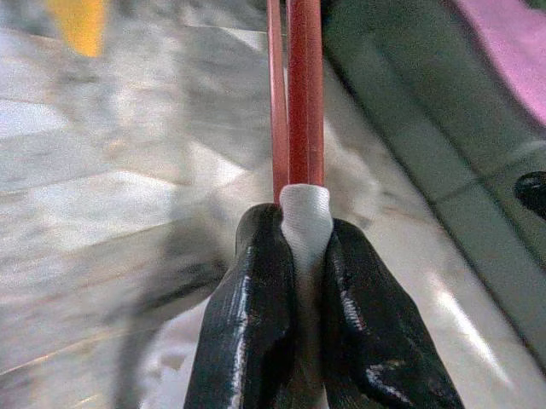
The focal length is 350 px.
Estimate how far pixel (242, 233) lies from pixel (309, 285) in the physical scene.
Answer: approx. 2.1 centimetres
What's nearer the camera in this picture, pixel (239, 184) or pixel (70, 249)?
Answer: pixel (70, 249)
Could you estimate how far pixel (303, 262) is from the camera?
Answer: approx. 7.4 centimetres
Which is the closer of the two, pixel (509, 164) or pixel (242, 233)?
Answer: pixel (242, 233)
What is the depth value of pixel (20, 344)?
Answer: approx. 55.6 centimetres
